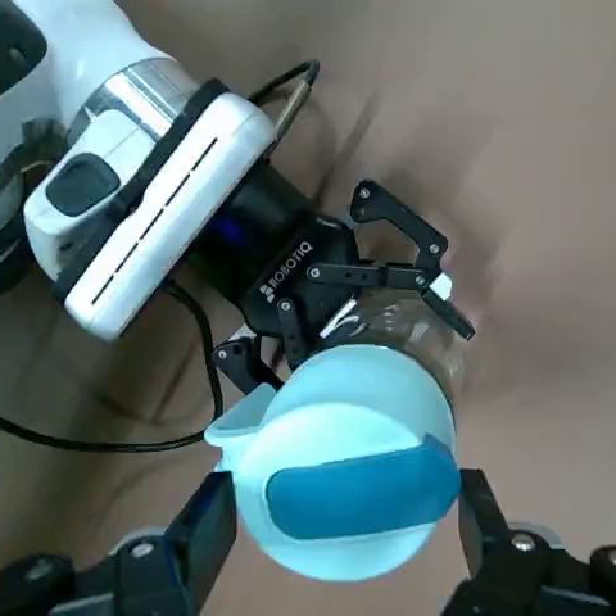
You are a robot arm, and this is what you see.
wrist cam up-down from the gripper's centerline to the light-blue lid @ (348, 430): 2.5 cm up.
